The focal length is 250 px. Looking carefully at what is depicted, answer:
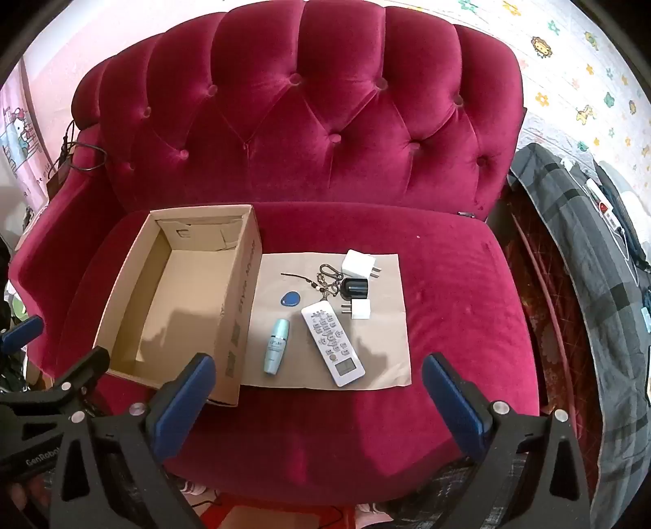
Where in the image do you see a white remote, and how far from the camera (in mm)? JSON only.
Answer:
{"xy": [331, 344], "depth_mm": 366}

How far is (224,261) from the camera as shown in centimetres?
46.0

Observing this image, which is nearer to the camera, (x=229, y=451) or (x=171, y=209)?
(x=229, y=451)

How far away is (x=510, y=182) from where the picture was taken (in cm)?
62.3

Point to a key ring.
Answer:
[327,278]

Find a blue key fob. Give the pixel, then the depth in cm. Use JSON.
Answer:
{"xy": [289, 300], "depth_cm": 42.1}

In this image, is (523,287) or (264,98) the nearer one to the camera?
(264,98)

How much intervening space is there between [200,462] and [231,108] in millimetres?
651

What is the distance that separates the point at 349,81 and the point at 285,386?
565 mm

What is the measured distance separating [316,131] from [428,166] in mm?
260

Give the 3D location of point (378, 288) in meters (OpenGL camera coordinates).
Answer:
(0.100, -0.012, -0.433)

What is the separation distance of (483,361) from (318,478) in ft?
1.11

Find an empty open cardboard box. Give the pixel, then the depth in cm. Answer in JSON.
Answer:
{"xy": [236, 325], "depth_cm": 33.0}

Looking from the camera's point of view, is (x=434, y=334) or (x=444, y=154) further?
(x=444, y=154)

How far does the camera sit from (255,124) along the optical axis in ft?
1.42

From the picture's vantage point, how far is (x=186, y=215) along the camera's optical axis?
391 mm

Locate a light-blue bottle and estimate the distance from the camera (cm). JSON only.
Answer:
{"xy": [276, 346], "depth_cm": 36.0}

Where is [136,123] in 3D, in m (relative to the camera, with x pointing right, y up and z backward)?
(-0.464, 0.398, -0.402)

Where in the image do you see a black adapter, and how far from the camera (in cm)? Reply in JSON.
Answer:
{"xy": [354, 288], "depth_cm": 39.9}

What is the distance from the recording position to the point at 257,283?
44.1 cm

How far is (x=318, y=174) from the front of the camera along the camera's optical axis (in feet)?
1.71

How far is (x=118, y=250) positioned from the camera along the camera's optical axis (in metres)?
0.49

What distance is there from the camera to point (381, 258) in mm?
465
